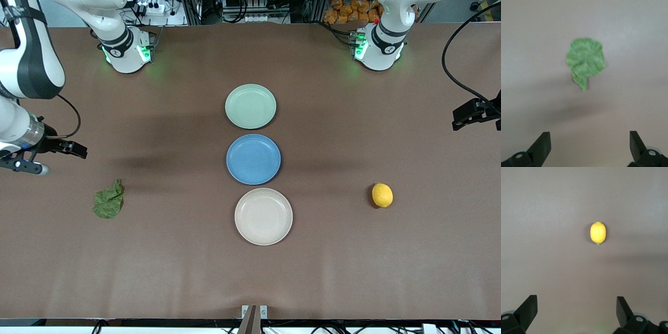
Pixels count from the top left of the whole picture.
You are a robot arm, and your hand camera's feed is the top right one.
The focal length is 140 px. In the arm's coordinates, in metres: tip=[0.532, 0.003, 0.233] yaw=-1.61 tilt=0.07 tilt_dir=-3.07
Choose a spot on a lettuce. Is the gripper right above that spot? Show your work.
Lettuce: at (585, 61)
Spot straight below the gripper: (594, 89)
Gap right in the picture ≈ -0.024 m
Gap up in the picture ≈ 0.082 m
Picture right, in the arm's axes = (cos(yaw), sin(yaw)) = (cos(-1.61), sin(-1.61)) = (-0.039, -0.999)
Picture up, in the arm's axes = (-sin(yaw), cos(yaw)) = (0.999, -0.039)
Move = gap right × picture right + gap up × picture up = -0.024 × (-0.039, -0.999) + 0.082 × (0.999, -0.039) = (0.083, 0.021) m
Goal = tip + move = (0.532, 0.003) + (0.083, 0.021) = (0.615, 0.024) m
Distance to move = √(0.083² + 0.021²) = 0.086 m
Lined up (within 0.02 m)? 0.086 ≥ 0.02, so no
